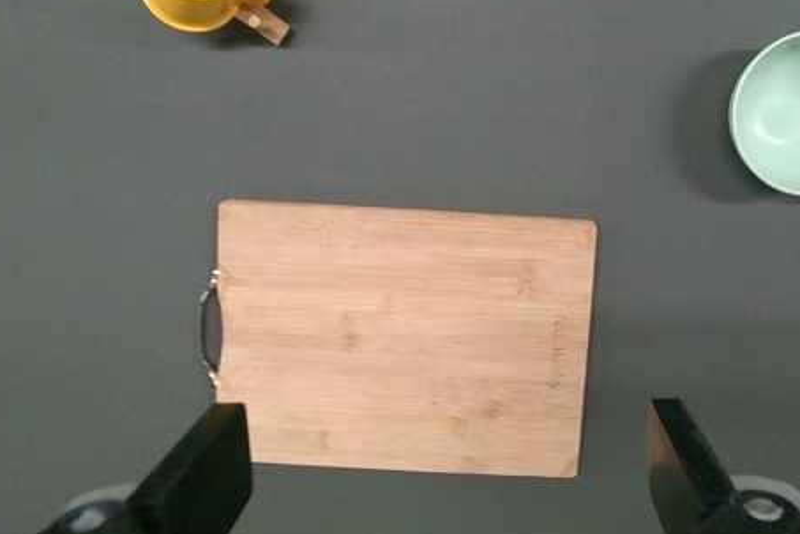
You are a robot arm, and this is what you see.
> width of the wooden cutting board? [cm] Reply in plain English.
I'd estimate 32.7cm.
